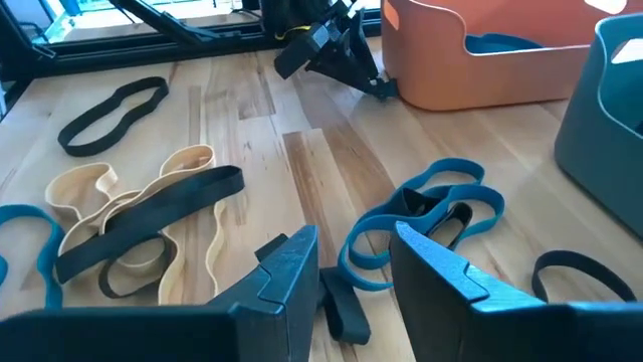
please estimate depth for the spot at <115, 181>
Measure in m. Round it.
0.31 m
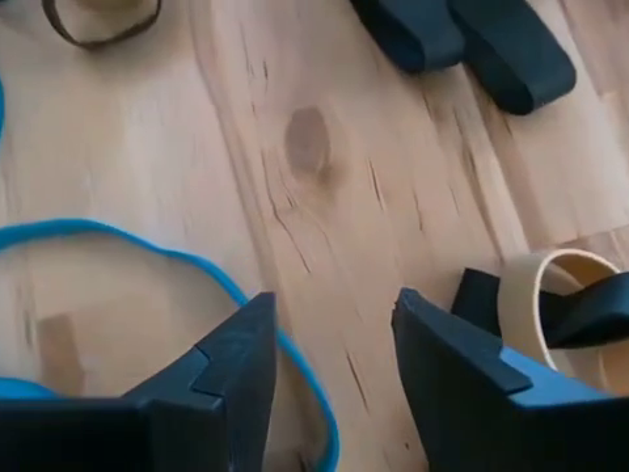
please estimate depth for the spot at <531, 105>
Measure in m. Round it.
0.15 m
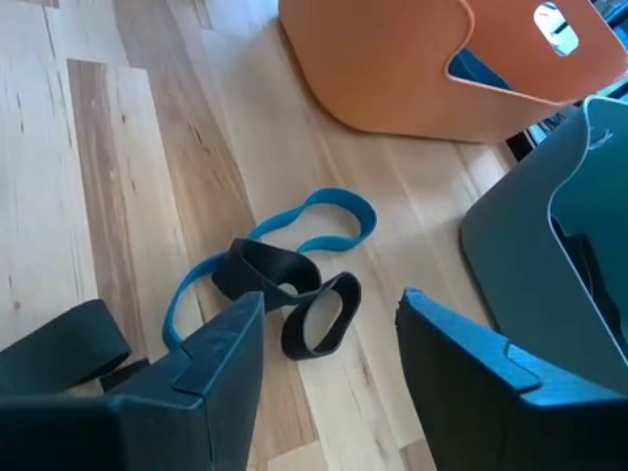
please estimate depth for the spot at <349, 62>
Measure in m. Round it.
0.29 m
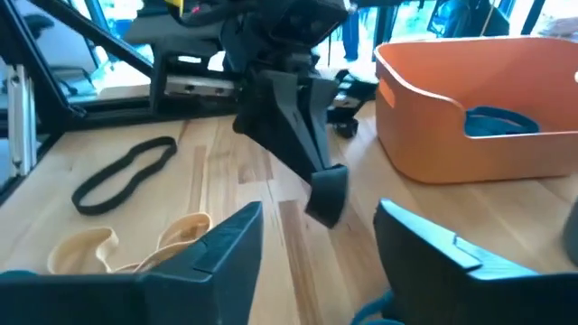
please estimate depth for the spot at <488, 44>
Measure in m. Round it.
0.41 m
